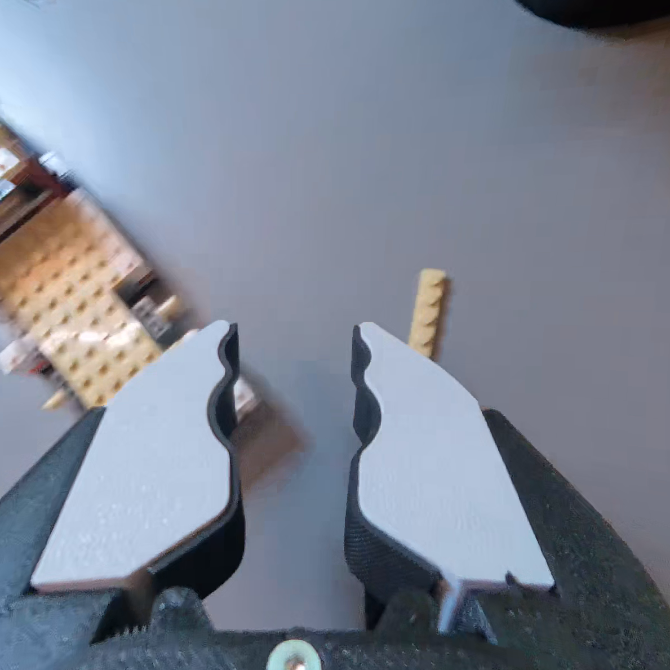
the depth at pixel (288, 140)?
1) 20 cm
2) 38 cm
3) 5 cm
4) 10 cm
Answer:
1) 20 cm
How far off is the model at (72, 304) from the long tan plate at (430, 315)?
1) 4 cm
2) 25 cm
3) 14 cm
4) 7 cm
Answer:
3) 14 cm
Guess how far the long tan plate at (430, 315) is from the lens.
1) 8 cm
2) 18 cm
3) 12 cm
Answer:
2) 18 cm
the model at (72, 304) or pixel (431, 125) nearer to camera
1) the model at (72, 304)
2) pixel (431, 125)
Answer:
1) the model at (72, 304)
How far from pixel (341, 451) is pixel (370, 50)?
1) 11 cm
2) 26 cm
3) 8 cm
4) 17 cm
Answer:
4) 17 cm
What is the true 3D distance from pixel (431, 125) to pixel (665, 378)?
1) 9 cm
2) 21 cm
3) 6 cm
4) 14 cm
Answer:
4) 14 cm
How much distance separates the camera from pixel (665, 378)?
1) 6 cm
2) 10 cm
3) 3 cm
4) 18 cm
Answer:
4) 18 cm
Which one is more distant from the lens: pixel (341, 451) or pixel (370, 50)?
1) pixel (370, 50)
2) pixel (341, 451)
Answer:
1) pixel (370, 50)
